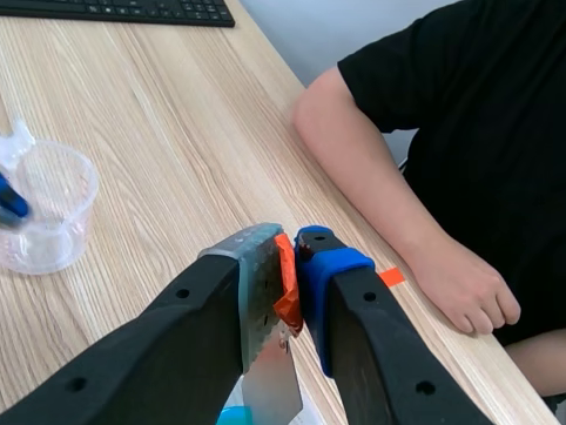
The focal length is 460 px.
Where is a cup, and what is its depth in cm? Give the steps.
Pixel: (54, 176)
Edges: (33, 274), (43, 141)
Apparent span = √((43 − 33)² + (274 − 141)²) = 133 px
Real span ≈ 11.1 cm
Depth = focal length × real span / apparent span = 460 × 11.1 / 133 = 38.4 cm
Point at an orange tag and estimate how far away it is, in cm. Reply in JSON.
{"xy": [287, 308], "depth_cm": 11.6}
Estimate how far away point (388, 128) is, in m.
0.62
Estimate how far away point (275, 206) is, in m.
0.54
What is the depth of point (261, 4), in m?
0.84
